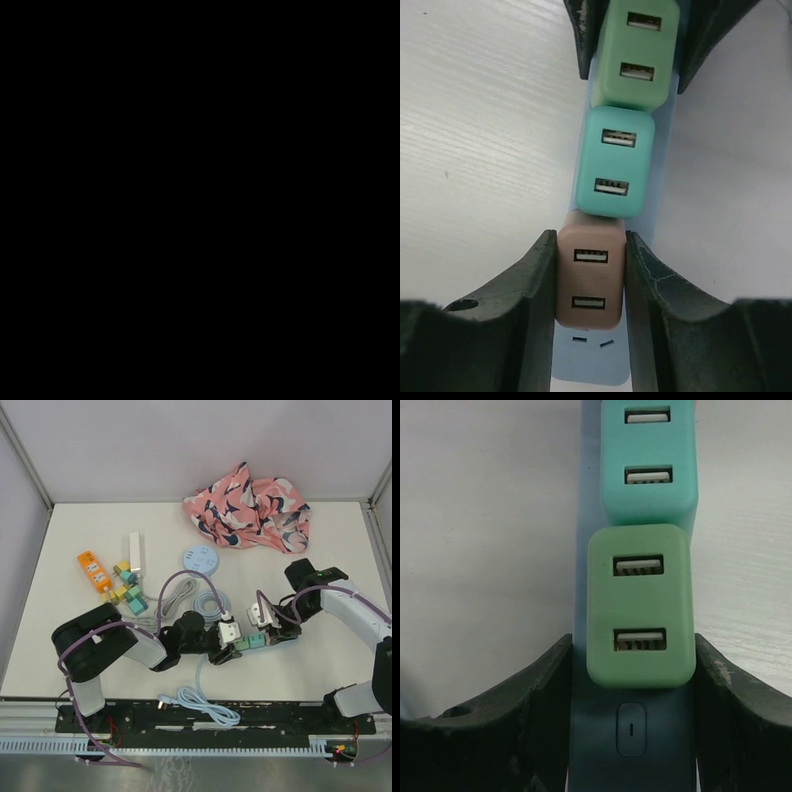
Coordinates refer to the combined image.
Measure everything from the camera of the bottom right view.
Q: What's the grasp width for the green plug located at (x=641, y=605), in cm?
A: 2.5 centimetres
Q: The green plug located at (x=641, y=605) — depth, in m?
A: 0.085 metres
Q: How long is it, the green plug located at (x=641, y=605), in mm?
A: 40 millimetres
